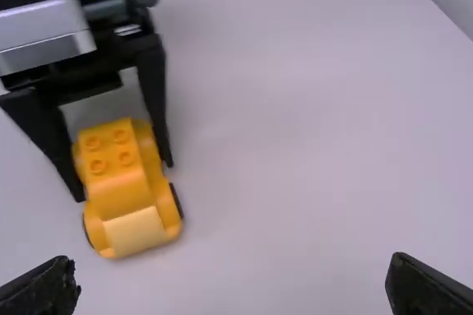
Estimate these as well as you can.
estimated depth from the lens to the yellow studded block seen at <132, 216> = 19 centimeters
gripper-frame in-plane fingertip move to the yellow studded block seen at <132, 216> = left by 6 centimeters and down by 4 centimeters
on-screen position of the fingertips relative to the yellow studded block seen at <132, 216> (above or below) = below
